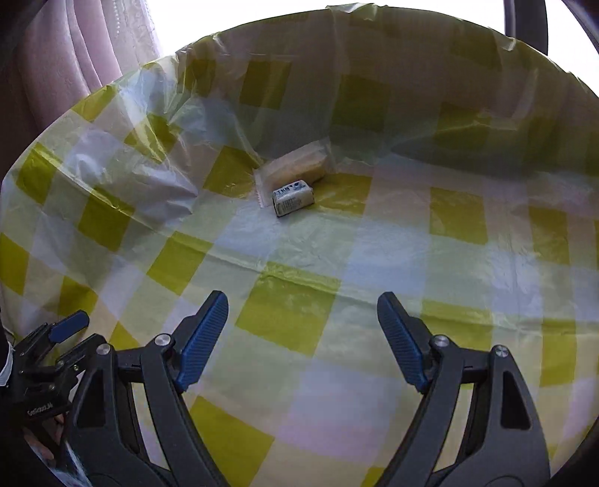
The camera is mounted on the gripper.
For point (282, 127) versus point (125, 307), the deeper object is point (282, 127).
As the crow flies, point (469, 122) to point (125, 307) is 36.5cm.
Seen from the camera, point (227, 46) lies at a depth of 20.3cm.
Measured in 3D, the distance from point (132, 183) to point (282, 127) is 16.7cm.
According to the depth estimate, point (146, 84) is 19.3cm from the camera.
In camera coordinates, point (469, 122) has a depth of 16.3cm.
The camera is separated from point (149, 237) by 19.8cm.
